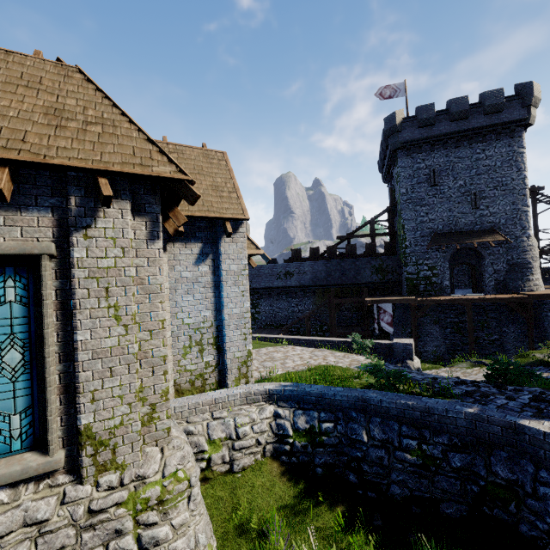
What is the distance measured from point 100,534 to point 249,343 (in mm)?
5710

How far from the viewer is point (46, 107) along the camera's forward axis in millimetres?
5391

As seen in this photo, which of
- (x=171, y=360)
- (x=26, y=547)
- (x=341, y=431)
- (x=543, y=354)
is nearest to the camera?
(x=26, y=547)

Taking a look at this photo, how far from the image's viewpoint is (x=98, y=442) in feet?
16.4

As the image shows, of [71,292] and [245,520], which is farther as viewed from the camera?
[245,520]

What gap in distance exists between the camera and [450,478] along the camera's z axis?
5945 millimetres

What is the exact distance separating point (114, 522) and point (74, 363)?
2.88m

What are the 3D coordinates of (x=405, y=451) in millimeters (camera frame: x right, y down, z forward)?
(3003, 4074, 6344)

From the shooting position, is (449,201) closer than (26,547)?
No

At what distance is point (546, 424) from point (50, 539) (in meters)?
9.16

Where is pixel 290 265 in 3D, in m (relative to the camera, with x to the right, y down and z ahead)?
(1.75, -0.99, 30.27)

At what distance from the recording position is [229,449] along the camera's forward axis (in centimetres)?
700

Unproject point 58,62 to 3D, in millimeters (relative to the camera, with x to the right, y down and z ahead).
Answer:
(-5033, -4934, 6379)

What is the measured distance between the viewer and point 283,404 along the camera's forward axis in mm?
7824

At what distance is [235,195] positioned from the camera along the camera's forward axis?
32.4 feet

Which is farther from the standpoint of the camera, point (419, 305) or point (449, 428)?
point (419, 305)

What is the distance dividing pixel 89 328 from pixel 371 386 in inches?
313

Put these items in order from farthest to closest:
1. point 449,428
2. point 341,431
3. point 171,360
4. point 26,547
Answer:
1. point 171,360
2. point 341,431
3. point 449,428
4. point 26,547

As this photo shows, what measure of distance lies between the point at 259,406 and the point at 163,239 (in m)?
5.72

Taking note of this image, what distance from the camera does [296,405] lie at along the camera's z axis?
7.72 metres

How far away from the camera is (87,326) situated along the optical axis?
4.98m

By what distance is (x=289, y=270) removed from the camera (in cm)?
3031

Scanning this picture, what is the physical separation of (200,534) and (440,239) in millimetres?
26420
